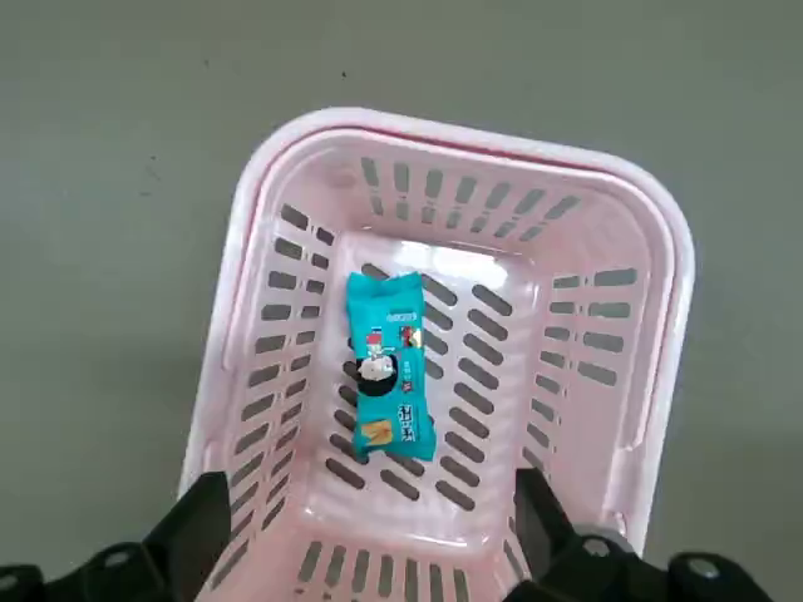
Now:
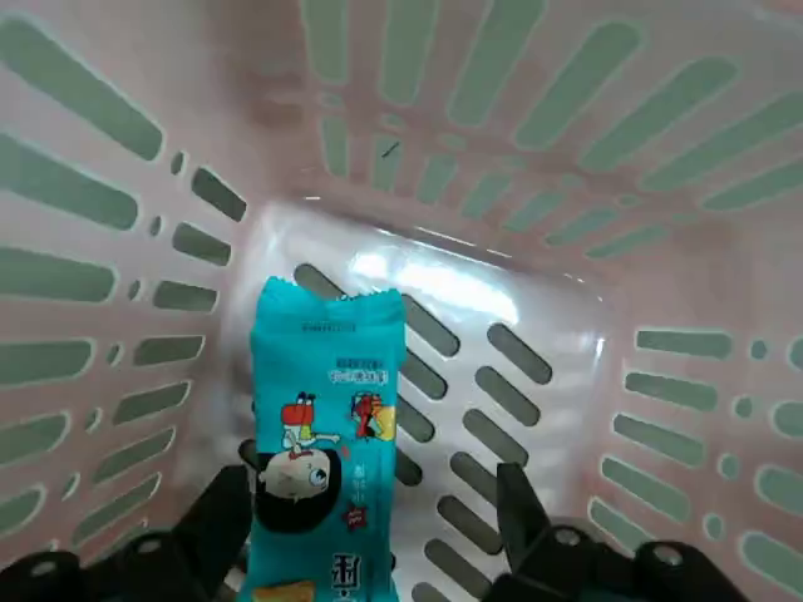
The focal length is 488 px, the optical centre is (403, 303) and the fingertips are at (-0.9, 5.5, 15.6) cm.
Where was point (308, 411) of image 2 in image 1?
[378, 336]
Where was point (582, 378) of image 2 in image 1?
[528, 309]
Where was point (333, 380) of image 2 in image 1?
[389, 320]
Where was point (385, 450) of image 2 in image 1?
[418, 353]
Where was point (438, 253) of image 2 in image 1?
[440, 249]
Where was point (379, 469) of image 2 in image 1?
[416, 363]
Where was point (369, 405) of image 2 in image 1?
[408, 331]
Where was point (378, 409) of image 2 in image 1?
[412, 333]
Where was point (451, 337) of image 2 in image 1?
[451, 295]
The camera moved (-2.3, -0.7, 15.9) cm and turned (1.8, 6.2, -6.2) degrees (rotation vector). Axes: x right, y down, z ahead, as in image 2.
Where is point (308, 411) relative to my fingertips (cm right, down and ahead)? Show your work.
In image 1: (378, 336)
Lens distortion: small
Corrected for the turn = (378, 336) rotated by (-1.8, -6.2, 6.2) degrees = (320, 346)
Shift in y = 346 - 411 = -65 px
Pixels from centre = 346 - 303 = 43 px
Depth = (focal length * move down - pixels from centre * move ahead) / shift = (488 * (-0.7) - 43 * 15.9) / (-65) = (-341.6 - 683.7) / (-65) = -1025.3 / (-65) = 15.8 cm
Right of the camera = (x - centre x) * depth / focal length = (308 - 403) * 15.8 / 488 = -3.1 cm
Down from the camera = (y - centre y) * depth / focal length = (411 - 303) * 15.8 / 488 = 3.5 cm
Offset = (right, down, depth) - fingertips = (-3.1, 3.5, 15.8) - (-0.9, 5.5, 15.6) = (-2.2, -2.0, 0.2) cm
Between the fingers? no
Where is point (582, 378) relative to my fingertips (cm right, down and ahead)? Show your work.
In image 1: (528, 309)
Lens distortion: small
Corrected for the turn = (528, 309) rotated by (-1.8, -6.2, 6.2) degrees = (471, 334)
Shift in x = 471 - 582 = -111 px
Pixels from centre = 471 - 403 = 68 px
Depth = (focal length * move right - pixels from centre * move ahead) / shift = (488 * (-2.3) - 68 * 15.9) / (-111) = (-1122.4 - 1081.2) / (-111) = -2203.6 / (-111) = 19.9 cm
Right of the camera = (x - centre x) * depth / focal length = (582 - 403) * 19.9 / 488 = 7.3 cm
Down from the camera = (y - centre y) * depth / focal length = (378 - 303) * 19.9 / 488 = 3.1 cm
Offset = (right, down, depth) - fingertips = (7.3, 3.1, 19.9) - (-0.9, 5.5, 15.6) = (8.2, -2.4, 4.3) cm
Between the fingers? no
